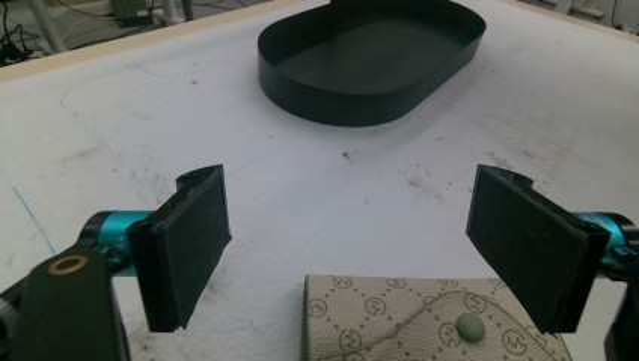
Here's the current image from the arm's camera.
[request] Find the pale snap button and give the pixel. If something is missing from the image, reply can't see it.
[reply] (469,328)
